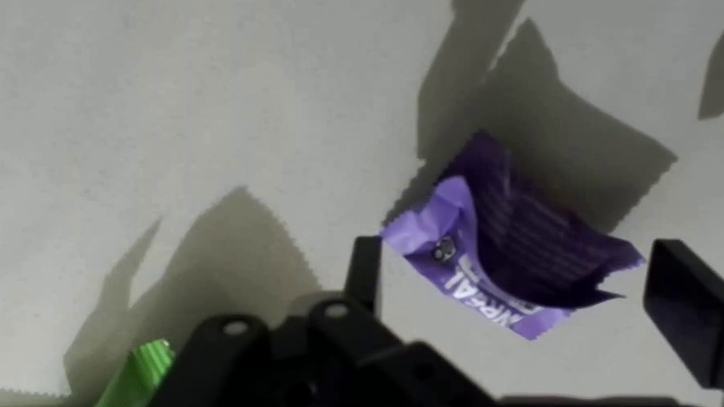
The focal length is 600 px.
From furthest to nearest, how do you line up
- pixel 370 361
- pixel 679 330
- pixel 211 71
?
1. pixel 211 71
2. pixel 679 330
3. pixel 370 361

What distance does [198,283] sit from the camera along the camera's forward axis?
18.5 cm

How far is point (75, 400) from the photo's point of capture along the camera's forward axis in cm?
19.8

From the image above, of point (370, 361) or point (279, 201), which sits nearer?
point (370, 361)

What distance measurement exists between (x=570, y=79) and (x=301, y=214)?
8.8 centimetres

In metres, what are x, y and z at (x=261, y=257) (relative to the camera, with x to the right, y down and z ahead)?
(-0.030, 0.017, 0.183)

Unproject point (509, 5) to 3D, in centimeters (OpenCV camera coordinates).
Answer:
(4.0, -5.4, 16.0)

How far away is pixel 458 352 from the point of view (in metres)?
0.198

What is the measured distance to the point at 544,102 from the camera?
0.557ft

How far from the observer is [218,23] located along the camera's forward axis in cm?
15.9

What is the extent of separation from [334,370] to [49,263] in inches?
4.48

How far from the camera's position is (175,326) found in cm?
19.0

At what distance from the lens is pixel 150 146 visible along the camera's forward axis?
0.170 metres

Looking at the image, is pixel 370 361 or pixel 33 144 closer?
pixel 370 361

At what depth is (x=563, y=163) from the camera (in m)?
0.176

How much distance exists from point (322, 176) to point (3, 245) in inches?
3.66

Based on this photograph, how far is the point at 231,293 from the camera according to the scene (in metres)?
0.187

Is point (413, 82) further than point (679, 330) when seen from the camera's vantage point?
Yes

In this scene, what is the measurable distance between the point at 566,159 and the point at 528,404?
0.098 metres

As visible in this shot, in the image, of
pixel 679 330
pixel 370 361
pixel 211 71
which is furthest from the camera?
pixel 211 71

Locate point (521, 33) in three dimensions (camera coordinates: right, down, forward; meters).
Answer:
(0.044, -0.047, 0.163)

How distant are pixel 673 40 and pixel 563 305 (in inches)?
3.23

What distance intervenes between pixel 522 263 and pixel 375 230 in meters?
0.045
